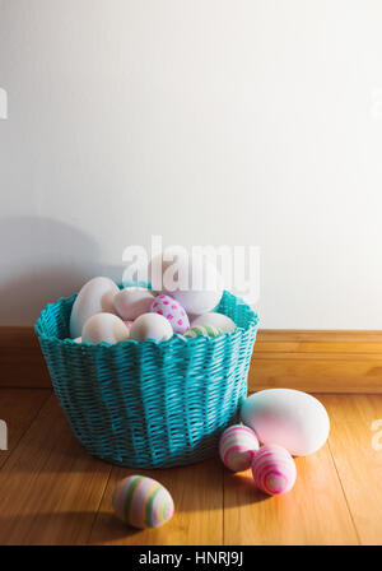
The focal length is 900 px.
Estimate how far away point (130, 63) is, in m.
0.996
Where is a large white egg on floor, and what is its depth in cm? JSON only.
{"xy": [287, 419], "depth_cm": 89.7}
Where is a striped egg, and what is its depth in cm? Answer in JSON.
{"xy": [141, 502], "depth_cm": 79.3}
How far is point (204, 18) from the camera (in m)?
0.982
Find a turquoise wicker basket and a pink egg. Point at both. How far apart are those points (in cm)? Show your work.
Turquoise wicker basket: pixel (150, 389), depth ≈ 85.8 cm
Pink egg: pixel (274, 469), depth ≈ 83.9 cm
Gap across the image ≈ 13.7 cm
Depth gap = 85.8 − 83.9 = 1.9 cm
Distance = √(gap across the image² + depth gap²) = √(13.7² + 1.9²) = 13.8 cm
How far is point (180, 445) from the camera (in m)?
0.890
